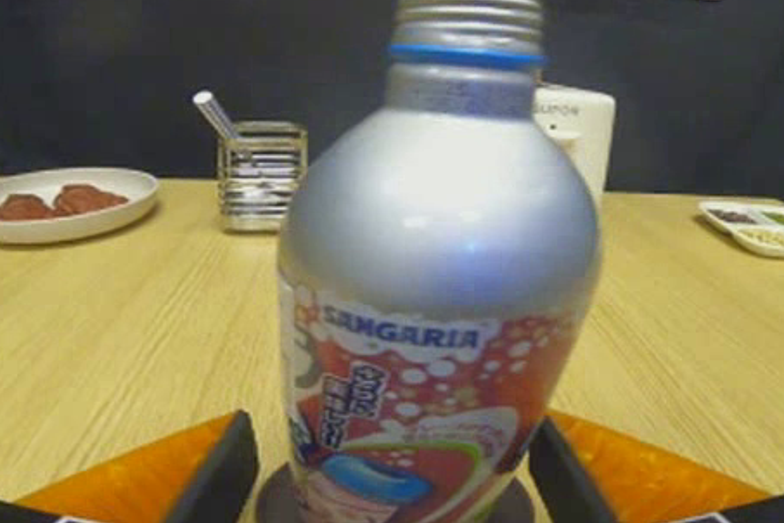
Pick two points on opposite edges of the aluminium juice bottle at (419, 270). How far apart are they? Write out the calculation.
Physical size ≈ 6.5 cm
Opposite edges: (279, 270), (597, 270)
Size in the image = 597 - 279 = 318 px
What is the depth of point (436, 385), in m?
0.107
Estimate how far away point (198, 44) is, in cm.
68.7
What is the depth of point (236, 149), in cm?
46.0
